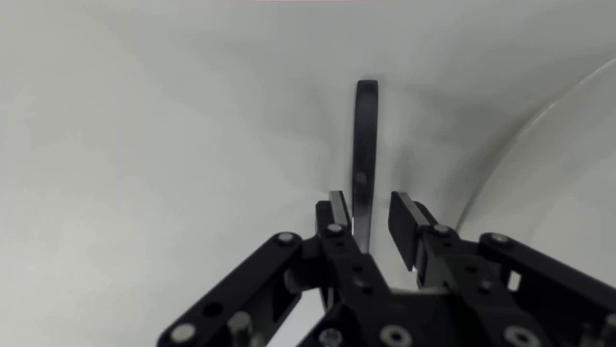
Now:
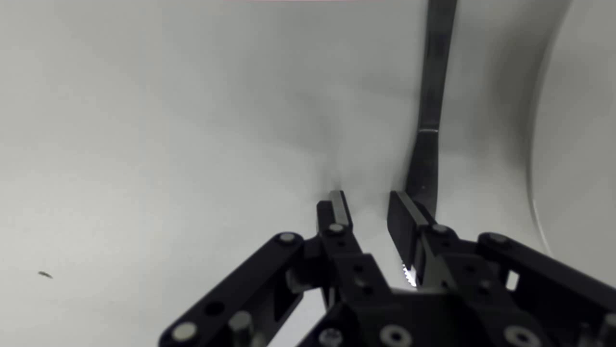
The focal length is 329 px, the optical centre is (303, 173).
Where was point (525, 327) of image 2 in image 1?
on the gripper
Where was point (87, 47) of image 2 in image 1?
[93, 214]
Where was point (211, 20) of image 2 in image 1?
[193, 200]
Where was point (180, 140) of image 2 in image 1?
[165, 284]
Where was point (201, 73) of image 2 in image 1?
[183, 235]
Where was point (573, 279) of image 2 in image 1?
on the gripper
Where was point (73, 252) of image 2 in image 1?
out of view
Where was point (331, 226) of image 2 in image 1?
on the gripper
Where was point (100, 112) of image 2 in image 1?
[100, 261]
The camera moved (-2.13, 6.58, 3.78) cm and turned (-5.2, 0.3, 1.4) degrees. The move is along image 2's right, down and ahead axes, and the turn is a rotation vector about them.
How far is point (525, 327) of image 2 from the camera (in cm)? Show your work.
Same point in image 1: it moves with the camera, so can't triangulate
Estimated depth ≈ 7.2 cm
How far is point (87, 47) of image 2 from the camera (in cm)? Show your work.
Same point in image 1: (93, 214)
Lens distortion: small
Corrected for the turn = (93, 214) rotated by (5.2, -0.3, -1.4) degrees = (93, 189)
Parallax in y = 189 - 47 = 142 px
Pixels from centre = 189 - 173 = 16 px
Depth = (focal length · move down - pixels from centre · move ahead) / parallax = (329 · 6.58 - 16 · 3.78) / 142 = (2164.82 - 60.48) / 142 = 2104.34 / 142 = 14.8 cm
